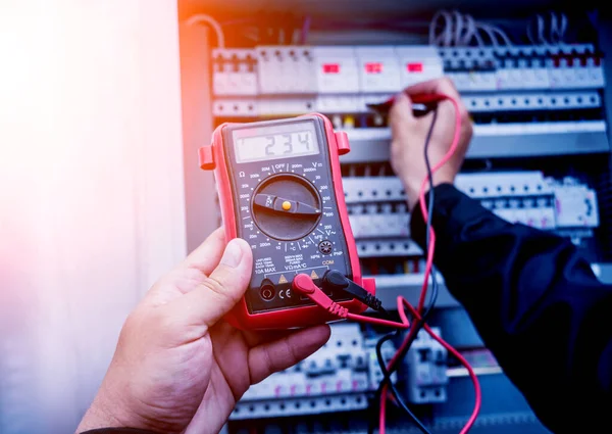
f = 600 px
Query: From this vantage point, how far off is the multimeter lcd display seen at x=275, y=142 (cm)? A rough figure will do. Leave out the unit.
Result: 38
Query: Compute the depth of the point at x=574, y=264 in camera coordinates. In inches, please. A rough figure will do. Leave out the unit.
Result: 16
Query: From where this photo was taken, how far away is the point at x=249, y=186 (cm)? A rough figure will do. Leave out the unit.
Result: 37
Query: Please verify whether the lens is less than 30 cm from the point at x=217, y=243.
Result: No
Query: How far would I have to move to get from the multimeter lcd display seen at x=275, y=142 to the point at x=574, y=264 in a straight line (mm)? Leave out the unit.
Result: 218
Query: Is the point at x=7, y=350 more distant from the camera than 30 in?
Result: No
